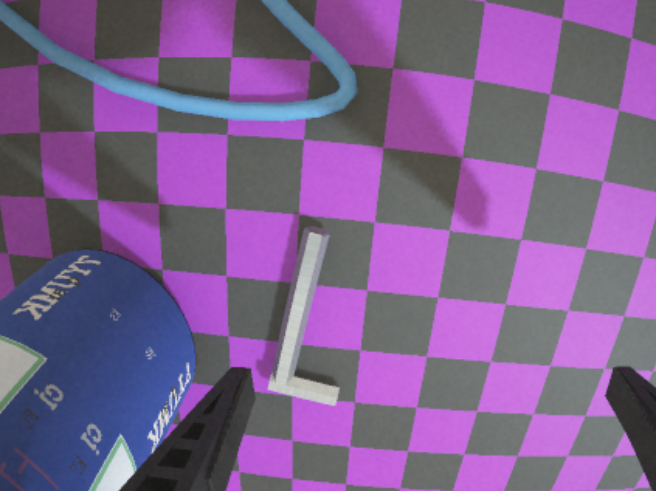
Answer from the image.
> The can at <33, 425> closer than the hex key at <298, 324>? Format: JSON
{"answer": true}
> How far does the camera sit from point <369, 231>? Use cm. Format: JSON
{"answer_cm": 15.6}
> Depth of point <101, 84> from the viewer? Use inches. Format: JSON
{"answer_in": 5.6}
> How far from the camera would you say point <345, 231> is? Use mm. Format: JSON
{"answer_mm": 157}
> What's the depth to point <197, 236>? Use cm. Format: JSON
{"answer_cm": 16.2}
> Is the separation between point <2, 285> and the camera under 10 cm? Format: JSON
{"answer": false}
